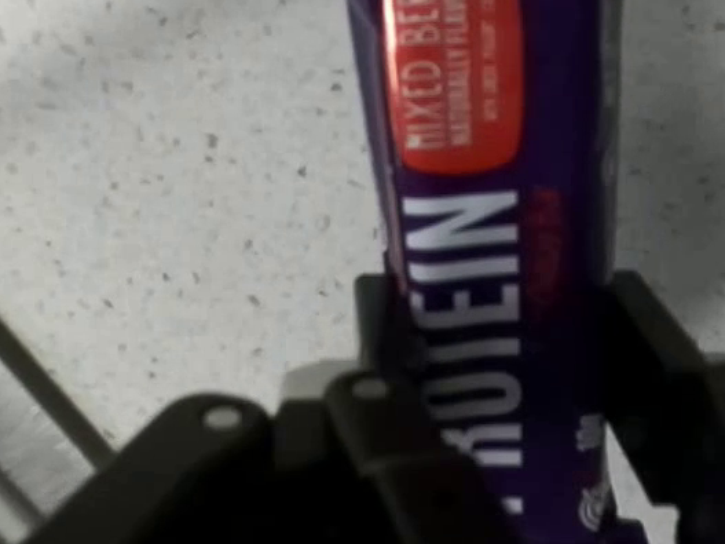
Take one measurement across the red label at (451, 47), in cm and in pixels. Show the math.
Actual size ≈ 1.8 cm
Edges: (384, 50), (521, 44)
Size in pixels = √((521 - 384)² + (50 - 44)²) = 137 px
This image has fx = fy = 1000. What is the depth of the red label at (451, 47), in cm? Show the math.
Distance = focal length × actual size / size in pixels = 1000 × 1.8 / 137 = 13.1 cm
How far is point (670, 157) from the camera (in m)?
0.222
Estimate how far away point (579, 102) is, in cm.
13.8
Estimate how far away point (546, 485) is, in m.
0.159
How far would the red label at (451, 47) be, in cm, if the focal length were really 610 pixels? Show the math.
Distance = focal length × actual size / size in pixels = 610 × 1.8 / 137 = 8.0 cm
